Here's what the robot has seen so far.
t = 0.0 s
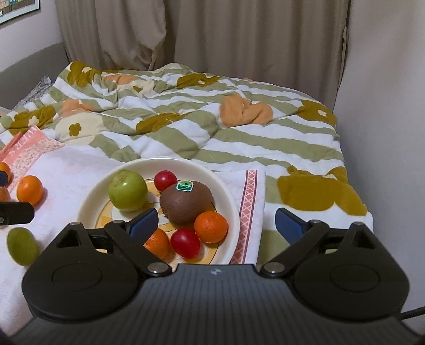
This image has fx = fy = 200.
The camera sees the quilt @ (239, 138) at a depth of 0.69 m.
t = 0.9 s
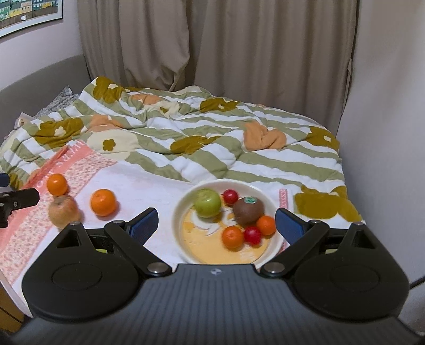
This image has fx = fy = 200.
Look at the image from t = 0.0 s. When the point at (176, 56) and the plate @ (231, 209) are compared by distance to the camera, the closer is the plate @ (231, 209).
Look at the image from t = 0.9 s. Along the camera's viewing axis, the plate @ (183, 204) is 0.37 m out.
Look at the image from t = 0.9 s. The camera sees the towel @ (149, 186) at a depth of 0.43 m.
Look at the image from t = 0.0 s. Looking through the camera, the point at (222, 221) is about 0.21 m away.
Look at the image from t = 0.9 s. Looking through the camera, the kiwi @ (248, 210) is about 0.34 m away.
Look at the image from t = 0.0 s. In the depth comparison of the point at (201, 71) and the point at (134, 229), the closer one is the point at (134, 229).
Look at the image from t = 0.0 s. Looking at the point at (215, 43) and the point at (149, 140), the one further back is the point at (215, 43).
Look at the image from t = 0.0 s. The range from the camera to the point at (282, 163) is 0.56 m.
